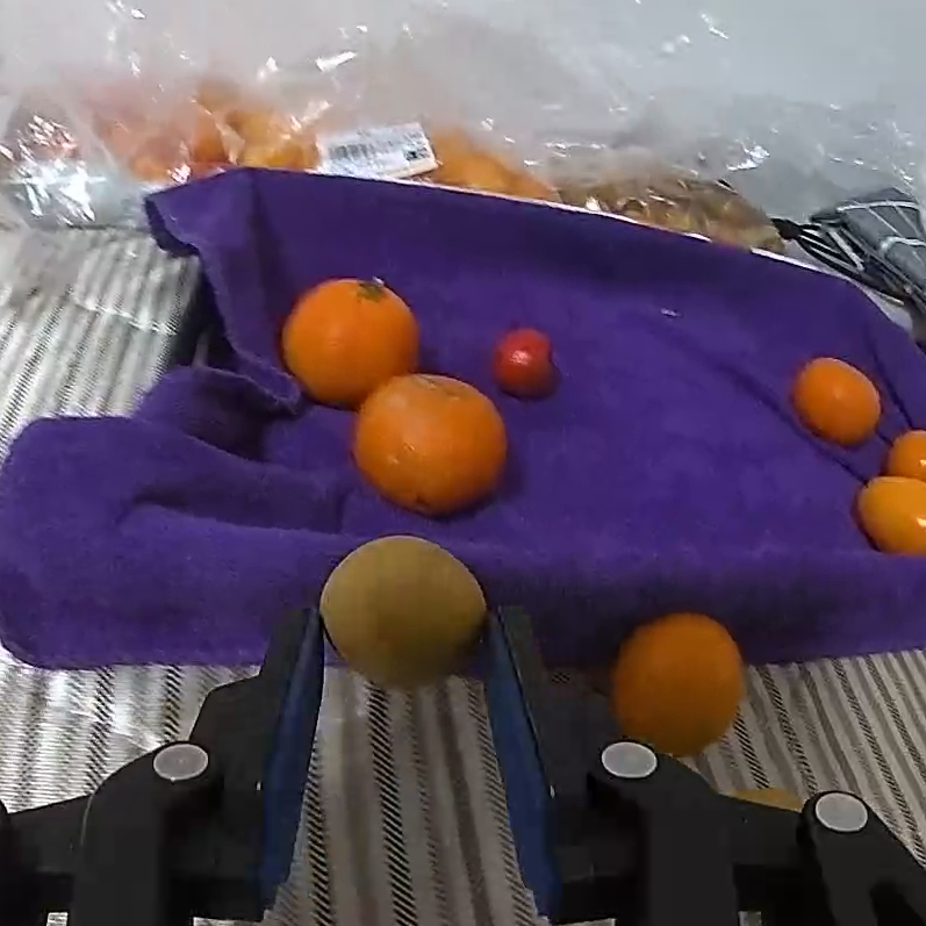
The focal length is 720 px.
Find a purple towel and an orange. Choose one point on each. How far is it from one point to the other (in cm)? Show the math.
Purple towel: at (667, 483), depth ≈ 22.6 cm
Orange: at (428, 437), depth ≈ 18.2 cm
Offset in the image plane ≈ 8.3 cm
Depth offset = 22.6 - 18.2 = 4.4 cm
Distance = √(offset in the image plane² + depth offset²) = √(8.3² + 4.4²) = 9.4 cm
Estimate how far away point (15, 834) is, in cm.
6.5
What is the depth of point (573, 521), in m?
0.205
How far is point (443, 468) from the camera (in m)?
0.182
